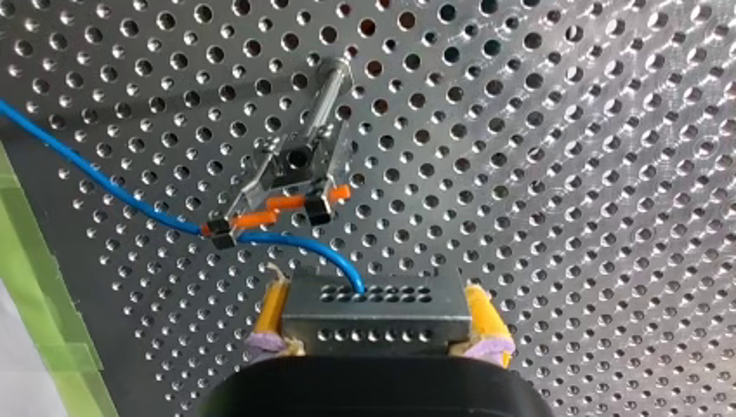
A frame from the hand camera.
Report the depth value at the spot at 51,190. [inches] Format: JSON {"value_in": 12.4}
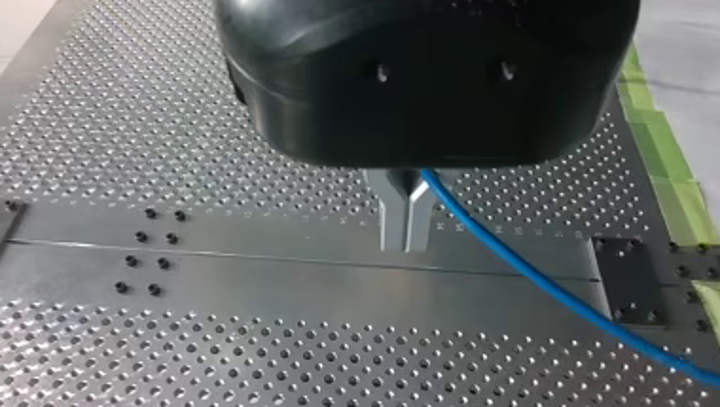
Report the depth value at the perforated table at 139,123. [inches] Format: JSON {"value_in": 26.8}
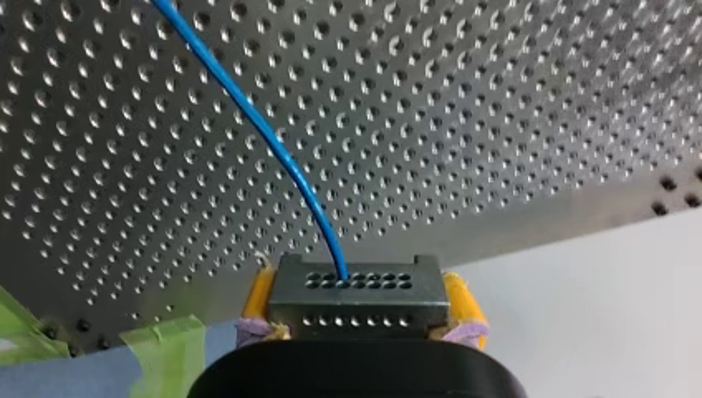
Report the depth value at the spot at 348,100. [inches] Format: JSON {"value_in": 12.2}
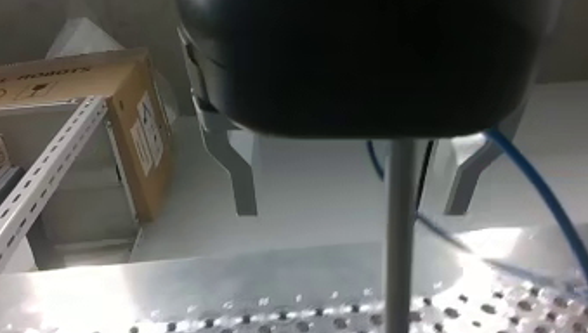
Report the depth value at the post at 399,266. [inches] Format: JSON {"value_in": 8.1}
